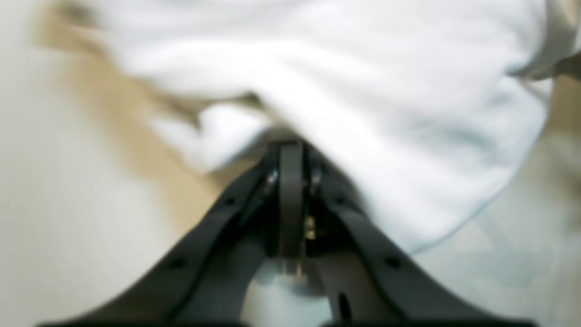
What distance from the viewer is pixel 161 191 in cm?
15.2

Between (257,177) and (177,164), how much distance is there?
7.3cm

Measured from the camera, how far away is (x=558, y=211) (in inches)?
5.48

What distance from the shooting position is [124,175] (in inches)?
6.06

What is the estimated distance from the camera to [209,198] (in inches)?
5.91

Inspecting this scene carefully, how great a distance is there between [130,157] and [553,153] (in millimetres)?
224

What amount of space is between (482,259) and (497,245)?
0.034 feet

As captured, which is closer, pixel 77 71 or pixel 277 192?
pixel 277 192

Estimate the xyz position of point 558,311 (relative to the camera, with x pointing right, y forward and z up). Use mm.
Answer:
(137, 137, -76)

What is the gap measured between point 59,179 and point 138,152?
50mm

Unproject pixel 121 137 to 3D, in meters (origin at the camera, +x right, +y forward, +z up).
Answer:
(-0.095, 0.155, 0.014)

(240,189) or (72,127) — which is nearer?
(240,189)

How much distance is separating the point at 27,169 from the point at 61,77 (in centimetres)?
5.7

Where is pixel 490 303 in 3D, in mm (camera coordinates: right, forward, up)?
(102, 139, -72)

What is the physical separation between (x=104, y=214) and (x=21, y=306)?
2.93 inches

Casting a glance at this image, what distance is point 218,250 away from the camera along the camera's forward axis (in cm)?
6.9

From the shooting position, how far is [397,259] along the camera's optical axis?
65 millimetres

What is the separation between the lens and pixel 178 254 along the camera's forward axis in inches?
2.58

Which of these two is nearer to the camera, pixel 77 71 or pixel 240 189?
pixel 240 189

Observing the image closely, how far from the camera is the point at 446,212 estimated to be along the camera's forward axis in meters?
0.119

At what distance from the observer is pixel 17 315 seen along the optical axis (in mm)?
154
